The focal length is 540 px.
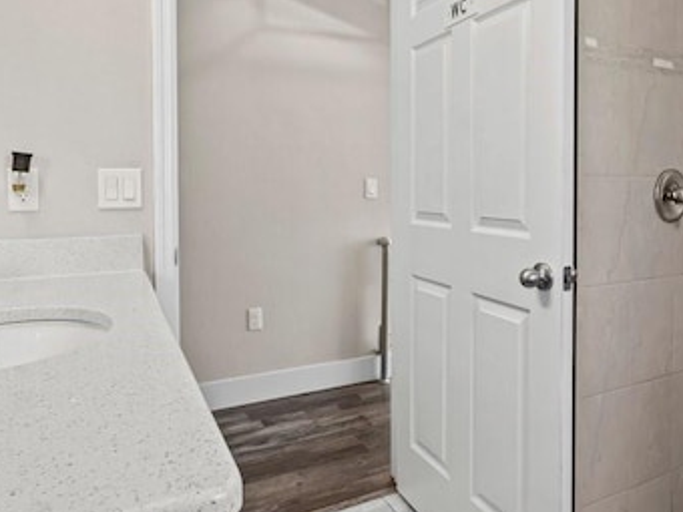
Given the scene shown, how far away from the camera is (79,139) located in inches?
62.4

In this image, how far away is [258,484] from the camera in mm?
2187

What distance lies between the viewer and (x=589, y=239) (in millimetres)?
1418

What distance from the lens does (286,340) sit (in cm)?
304

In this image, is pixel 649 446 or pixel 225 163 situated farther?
pixel 225 163

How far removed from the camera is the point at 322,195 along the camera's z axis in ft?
10.0

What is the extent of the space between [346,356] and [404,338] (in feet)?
4.20

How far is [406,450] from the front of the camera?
79.1 inches

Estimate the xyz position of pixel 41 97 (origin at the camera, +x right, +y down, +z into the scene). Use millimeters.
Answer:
(-834, -450, 1534)

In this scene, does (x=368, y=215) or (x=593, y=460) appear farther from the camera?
(x=368, y=215)

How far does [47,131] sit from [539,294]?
1.40 m

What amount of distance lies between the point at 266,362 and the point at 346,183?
42.1 inches

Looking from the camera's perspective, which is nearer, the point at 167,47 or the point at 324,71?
the point at 167,47

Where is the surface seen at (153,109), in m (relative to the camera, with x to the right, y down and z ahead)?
(-0.56, -0.45, 1.64)

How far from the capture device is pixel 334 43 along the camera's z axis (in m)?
2.96

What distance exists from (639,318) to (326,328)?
186cm

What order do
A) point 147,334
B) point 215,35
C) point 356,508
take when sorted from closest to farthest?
point 147,334 < point 356,508 < point 215,35

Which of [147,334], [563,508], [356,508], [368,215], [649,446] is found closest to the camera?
[147,334]

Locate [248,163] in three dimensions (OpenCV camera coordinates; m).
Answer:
(-0.48, -0.50, 2.86)

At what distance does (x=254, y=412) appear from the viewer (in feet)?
9.36

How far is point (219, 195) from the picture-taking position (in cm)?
282

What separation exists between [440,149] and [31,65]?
1.20 meters

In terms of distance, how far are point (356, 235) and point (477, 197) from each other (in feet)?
5.53
